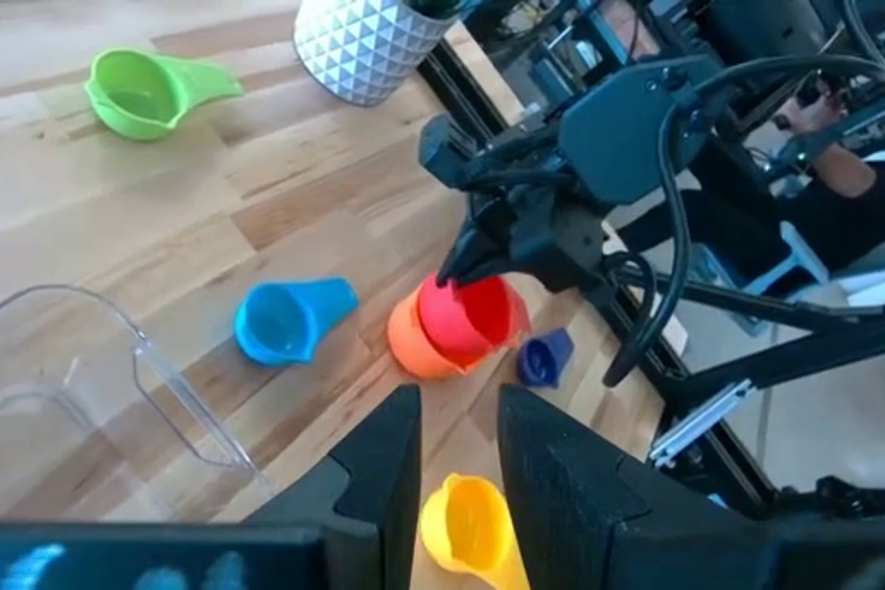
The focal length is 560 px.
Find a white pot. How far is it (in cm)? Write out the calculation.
Position in the image: (363, 40)
Edge pixels: (298, 52), (428, 52)
Apparent size = 428 - 298 = 130 px
True size ≈ 13.6 cm
Depth = focal length * true size / apparent size = 560 * 13.6 / 130 = 58.6 cm
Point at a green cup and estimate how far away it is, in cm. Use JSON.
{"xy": [145, 86], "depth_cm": 43.7}
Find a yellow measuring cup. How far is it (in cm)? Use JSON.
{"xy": [466, 525], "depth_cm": 45.0}
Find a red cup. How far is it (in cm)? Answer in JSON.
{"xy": [473, 315], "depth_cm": 46.0}
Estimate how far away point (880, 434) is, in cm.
384.1
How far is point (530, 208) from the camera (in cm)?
35.8
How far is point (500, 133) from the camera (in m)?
0.747
